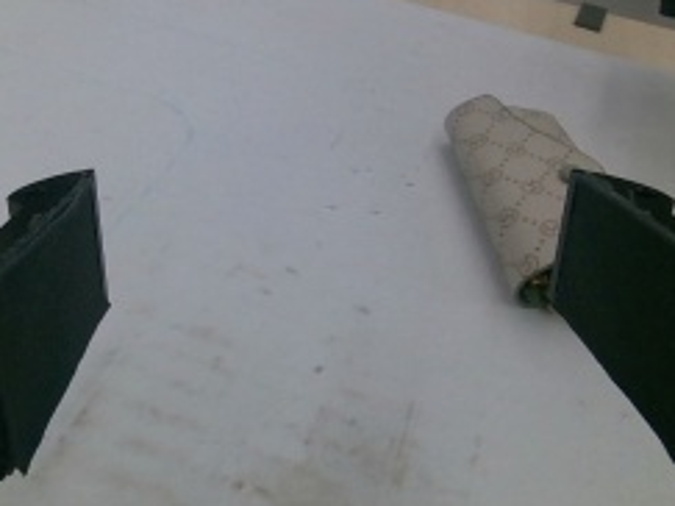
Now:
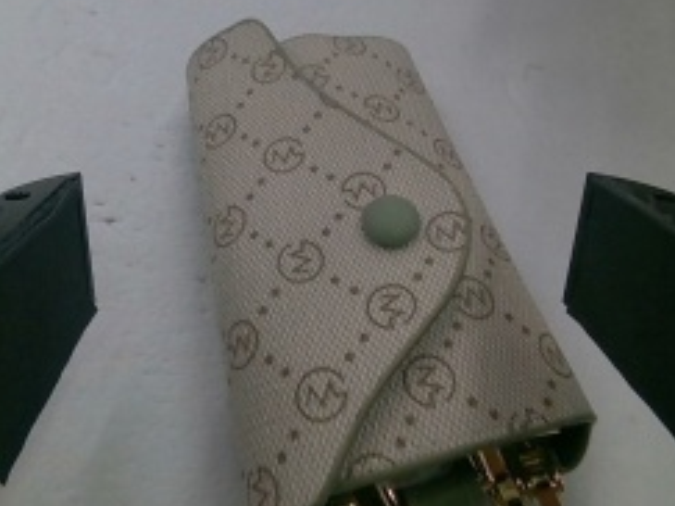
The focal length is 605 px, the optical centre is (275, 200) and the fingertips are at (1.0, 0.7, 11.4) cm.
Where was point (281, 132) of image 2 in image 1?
[513, 141]
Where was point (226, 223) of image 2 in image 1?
[491, 175]
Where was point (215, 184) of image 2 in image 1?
[480, 161]
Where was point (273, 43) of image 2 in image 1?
[501, 105]
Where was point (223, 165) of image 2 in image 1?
[484, 154]
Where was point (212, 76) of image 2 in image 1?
[467, 119]
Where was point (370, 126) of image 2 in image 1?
[557, 140]
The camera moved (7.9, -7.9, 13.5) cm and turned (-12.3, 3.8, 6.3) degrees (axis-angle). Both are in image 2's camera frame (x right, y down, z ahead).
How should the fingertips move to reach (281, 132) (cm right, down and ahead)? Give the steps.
In image 1: (513, 141)
Lens distortion: small
Corrected for the turn = (513, 141) rotated by (12.3, -3.8, -6.3) degrees = (463, -17)
Parallax in x = 463 - 281 = 182 px
Pixels from centre = 463 - 275 = 188 px
Depth = (focal length * move right - pixels from centre * move ahead) / parallax = (605 * 7.9 - 188 * 13.5) / 182 = (4779.5 - 2538) / 182 = 2241.5 / 182 = 12.3 cm
Right of the camera = (x - centre x) * depth / focal length = (281 - 275) * 12.3 / 605 = 0.1 cm
Down from the camera = (y - centre y) * depth / focal length = (132 - 200) * 12.3 / 605 = -1.4 cm
Offset = (right, down, depth) - fingertips = (0.1, -1.4, 12.3) - (1.0, 0.7, 11.4) = (-0.9, -2.1, 0.9) cm
Between the fingers? no
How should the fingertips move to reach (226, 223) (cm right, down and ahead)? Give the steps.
In image 1: (491, 175)
Lens distortion: small
Corrected for the turn = (491, 175) rotated by (12.3, -3.8, -6.3) degrees = (442, 22)
Parallax in x = 442 - 226 = 216 px
Pixels from centre = 442 - 275 = 167 px
Depth = (focal length * move right - pixels from centre * move ahead) / parallax = (605 * 7.9 - 167 * 13.5) / 216 = (4779.5 - 2254.5) / 216 = 2525 / 216 = 11.7 cm
Right of the camera = (x - centre x) * depth / focal length = (226 - 275) * 11.7 / 605 = -0.9 cm
Down from the camera = (y - centre y) * depth / focal length = (223 - 200) * 11.7 / 605 = 0.4 cm
Offset = (right, down, depth) - fingertips = (-0.9, 0.4, 11.7) - (1.0, 0.7, 11.4) = (-1.9, -0.3, 0.3) cm
Between the fingers? yes
